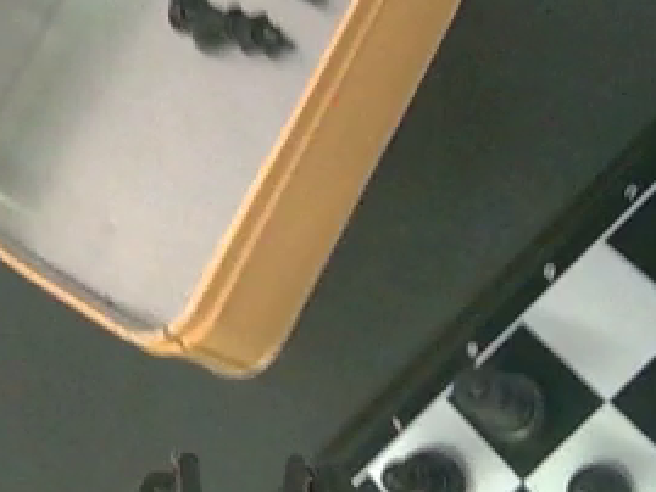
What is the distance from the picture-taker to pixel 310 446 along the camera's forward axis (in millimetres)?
314

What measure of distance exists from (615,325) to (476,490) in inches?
2.32

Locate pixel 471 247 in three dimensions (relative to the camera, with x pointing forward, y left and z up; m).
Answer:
(0.311, -0.045, 0.000)

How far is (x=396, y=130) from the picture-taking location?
33.5cm

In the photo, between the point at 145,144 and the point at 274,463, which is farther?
the point at 145,144

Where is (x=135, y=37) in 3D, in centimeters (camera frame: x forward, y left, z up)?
(39.7, 8.2, 8.9)

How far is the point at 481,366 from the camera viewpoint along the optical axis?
282 millimetres

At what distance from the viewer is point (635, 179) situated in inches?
11.06

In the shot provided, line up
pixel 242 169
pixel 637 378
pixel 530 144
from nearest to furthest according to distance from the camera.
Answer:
pixel 637 378 → pixel 530 144 → pixel 242 169

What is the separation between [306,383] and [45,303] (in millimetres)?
122

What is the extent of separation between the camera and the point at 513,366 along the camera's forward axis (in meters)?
0.279

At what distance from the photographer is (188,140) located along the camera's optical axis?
0.369 m

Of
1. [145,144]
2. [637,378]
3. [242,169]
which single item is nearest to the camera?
[637,378]

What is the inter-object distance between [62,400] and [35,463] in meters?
0.026

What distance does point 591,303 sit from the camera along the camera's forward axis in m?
0.275

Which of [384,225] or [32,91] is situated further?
[32,91]

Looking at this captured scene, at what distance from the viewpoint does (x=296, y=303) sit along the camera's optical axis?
325mm

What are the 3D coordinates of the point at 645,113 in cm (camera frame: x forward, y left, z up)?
(30.1, -9.6, 4.1)

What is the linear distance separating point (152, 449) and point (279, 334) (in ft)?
0.207

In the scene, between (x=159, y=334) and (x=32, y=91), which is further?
(x=32, y=91)

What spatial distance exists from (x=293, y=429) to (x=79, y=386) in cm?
9.2

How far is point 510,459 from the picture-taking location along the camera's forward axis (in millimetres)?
272

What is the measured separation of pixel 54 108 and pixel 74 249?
70mm
